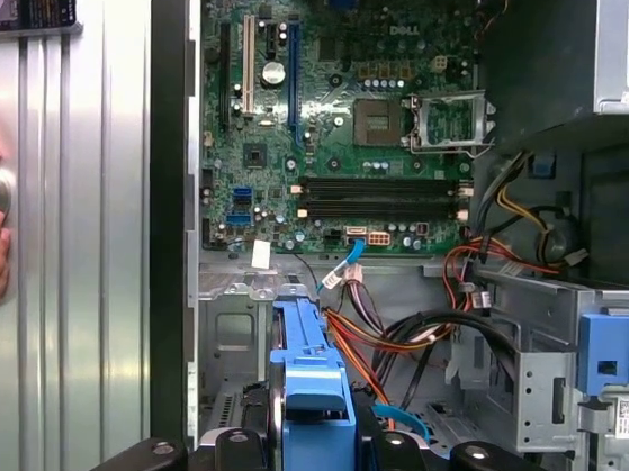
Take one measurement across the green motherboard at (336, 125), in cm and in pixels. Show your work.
Actual size: about 21.7 cm
Edges: (333, 251), (339, 11)
Size in pixels = sqrt((339 - 333)^2 + (251 - 11)^2) = 240 px
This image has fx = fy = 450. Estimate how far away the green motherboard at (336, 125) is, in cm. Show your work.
Distance = focal length * actual size / size in pixels = 450 * 21.7 / 240 = 40.7 cm
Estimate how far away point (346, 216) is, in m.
0.400
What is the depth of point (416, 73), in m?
0.399
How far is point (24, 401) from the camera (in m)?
0.433
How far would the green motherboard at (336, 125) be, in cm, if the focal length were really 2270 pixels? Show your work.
Distance = focal length * actual size / size in pixels = 2270 * 21.7 / 240 = 205.2 cm
